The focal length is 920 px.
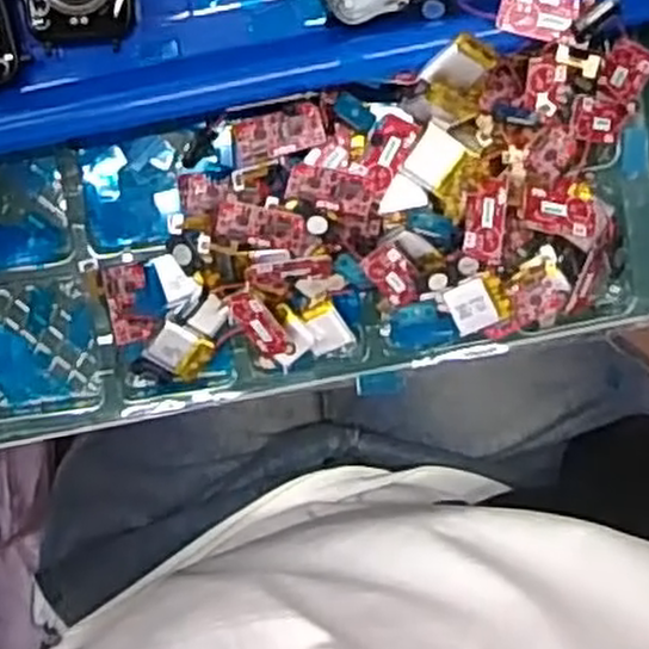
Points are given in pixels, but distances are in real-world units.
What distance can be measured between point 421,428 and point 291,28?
0.842 ft

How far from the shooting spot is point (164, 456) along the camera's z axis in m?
0.514

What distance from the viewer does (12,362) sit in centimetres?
34.3

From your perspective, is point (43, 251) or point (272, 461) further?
point (272, 461)

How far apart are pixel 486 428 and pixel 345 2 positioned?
0.880 feet

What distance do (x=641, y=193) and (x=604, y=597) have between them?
139 mm

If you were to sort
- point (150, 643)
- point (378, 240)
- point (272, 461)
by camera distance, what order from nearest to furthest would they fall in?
point (150, 643)
point (378, 240)
point (272, 461)

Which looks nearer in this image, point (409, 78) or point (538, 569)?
point (409, 78)

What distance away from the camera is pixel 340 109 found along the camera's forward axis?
30.1 centimetres

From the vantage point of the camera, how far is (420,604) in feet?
1.055

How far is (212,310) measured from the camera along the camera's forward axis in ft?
1.103

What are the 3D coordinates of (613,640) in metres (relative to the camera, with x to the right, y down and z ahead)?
(0.087, 0.095, 0.283)

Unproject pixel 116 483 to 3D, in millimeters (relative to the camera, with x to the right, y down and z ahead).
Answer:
(-116, 89, 513)

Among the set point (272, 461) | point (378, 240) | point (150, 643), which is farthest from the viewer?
point (272, 461)

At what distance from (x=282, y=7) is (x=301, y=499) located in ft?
0.826

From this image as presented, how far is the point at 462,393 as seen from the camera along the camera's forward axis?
19.61 inches

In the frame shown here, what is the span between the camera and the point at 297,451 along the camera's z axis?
493 mm

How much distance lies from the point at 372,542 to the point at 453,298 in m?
0.107

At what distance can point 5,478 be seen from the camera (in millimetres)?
888

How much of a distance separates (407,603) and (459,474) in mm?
174

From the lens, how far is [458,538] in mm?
348

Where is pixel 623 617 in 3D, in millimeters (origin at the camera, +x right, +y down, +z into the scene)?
(92, 90, 290)

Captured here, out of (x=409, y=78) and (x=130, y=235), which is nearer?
(x=409, y=78)
